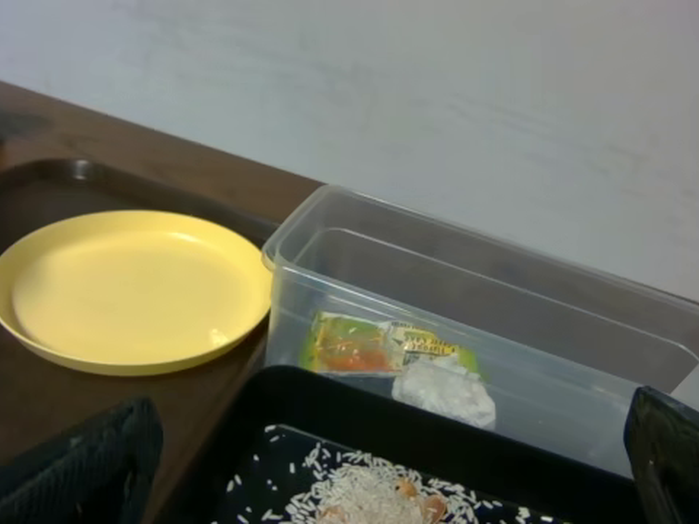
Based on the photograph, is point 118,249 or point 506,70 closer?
point 118,249

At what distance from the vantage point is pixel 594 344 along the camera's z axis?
0.36m

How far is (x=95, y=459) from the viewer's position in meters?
0.08

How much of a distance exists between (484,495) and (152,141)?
558mm

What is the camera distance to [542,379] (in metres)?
0.26

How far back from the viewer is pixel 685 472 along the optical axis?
70mm

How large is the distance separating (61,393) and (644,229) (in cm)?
60.9

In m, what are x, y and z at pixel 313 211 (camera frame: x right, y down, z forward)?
(-0.023, -0.034, 0.321)

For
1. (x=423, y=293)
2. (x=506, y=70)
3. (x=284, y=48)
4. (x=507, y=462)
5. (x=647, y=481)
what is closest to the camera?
(x=647, y=481)

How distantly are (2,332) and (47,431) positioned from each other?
0.09 metres

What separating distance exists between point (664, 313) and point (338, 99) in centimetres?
42.0

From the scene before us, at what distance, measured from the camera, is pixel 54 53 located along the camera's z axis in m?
0.64

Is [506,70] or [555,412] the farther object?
[506,70]

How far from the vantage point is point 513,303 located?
364 millimetres

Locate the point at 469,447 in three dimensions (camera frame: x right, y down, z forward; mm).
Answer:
(69, 106, 266)

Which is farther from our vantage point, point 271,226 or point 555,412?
point 271,226

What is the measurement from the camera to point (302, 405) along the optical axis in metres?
0.28

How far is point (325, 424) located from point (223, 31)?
0.49m

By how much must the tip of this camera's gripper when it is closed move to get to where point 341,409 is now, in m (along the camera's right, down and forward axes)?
(-0.011, 0.051, 0.181)

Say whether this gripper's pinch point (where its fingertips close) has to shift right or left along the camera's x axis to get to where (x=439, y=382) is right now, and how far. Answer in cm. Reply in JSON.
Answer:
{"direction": "right", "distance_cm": 4.9}

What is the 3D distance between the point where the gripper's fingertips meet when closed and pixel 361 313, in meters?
0.17

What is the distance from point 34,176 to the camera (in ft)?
1.53

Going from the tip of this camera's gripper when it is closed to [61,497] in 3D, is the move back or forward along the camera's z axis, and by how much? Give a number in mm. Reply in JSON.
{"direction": "back", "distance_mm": 21}

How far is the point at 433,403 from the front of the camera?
282 millimetres

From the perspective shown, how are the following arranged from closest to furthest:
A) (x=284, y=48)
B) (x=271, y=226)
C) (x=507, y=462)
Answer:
(x=507, y=462)
(x=271, y=226)
(x=284, y=48)

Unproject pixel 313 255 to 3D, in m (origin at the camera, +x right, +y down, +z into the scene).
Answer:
(-0.024, -0.005, 0.336)

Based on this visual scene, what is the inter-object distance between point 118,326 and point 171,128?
400 mm
